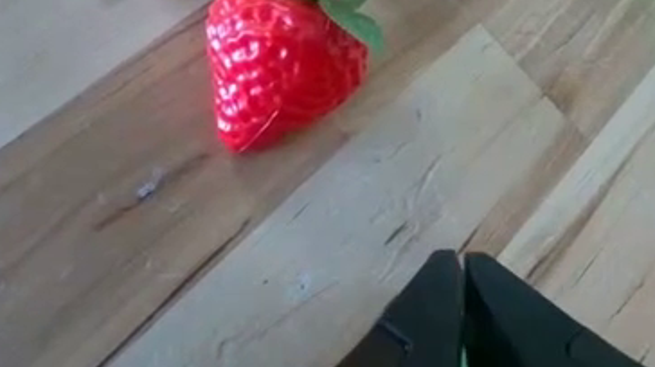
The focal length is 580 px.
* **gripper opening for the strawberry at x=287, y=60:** 29 millimetres.
